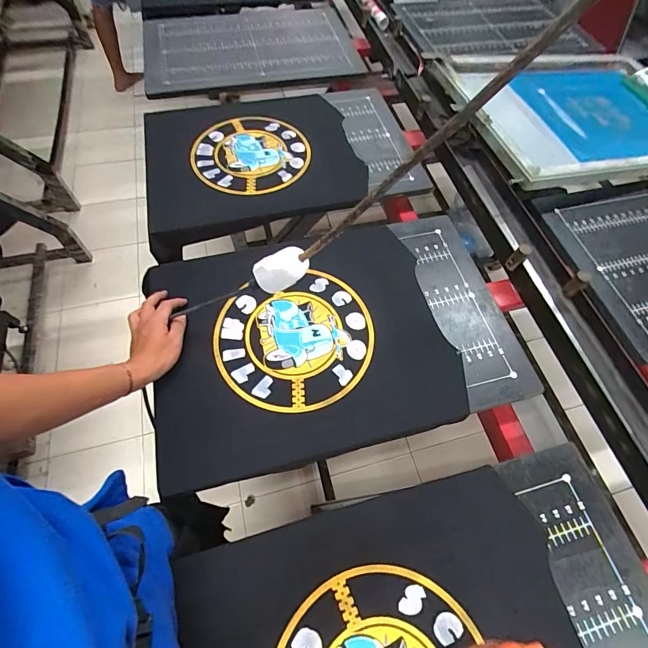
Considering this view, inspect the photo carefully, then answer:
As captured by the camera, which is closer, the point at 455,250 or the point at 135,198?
the point at 455,250

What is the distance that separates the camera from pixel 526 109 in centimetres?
99.7

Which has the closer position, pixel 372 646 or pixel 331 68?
pixel 372 646

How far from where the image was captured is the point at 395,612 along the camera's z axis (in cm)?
46.6

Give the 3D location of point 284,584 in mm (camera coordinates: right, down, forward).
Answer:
(-48, 325, 483)

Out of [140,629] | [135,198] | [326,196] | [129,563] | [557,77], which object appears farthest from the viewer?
[135,198]

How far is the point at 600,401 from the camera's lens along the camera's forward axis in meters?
0.59

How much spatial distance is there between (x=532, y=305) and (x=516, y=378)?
0.17 m

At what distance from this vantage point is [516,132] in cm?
107.8

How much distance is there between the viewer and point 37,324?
68.91 inches

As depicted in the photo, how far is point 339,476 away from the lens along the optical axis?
4.547 feet

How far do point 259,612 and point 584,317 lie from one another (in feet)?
2.24

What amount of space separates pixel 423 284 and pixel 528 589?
47.5cm

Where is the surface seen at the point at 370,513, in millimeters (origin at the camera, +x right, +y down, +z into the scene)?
(64, 258, 520)

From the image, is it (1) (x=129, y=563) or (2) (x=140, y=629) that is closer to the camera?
(2) (x=140, y=629)

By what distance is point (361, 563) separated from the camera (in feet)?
1.61

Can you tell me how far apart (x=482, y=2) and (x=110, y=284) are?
1.94 metres

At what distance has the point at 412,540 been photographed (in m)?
0.51

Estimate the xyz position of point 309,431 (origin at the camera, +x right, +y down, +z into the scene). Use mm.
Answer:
(-20, 159, 567)

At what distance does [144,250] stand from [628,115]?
6.617 feet

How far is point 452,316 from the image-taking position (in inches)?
26.55

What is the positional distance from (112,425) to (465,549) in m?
1.39

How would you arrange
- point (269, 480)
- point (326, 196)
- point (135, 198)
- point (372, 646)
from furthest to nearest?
1. point (135, 198)
2. point (269, 480)
3. point (326, 196)
4. point (372, 646)
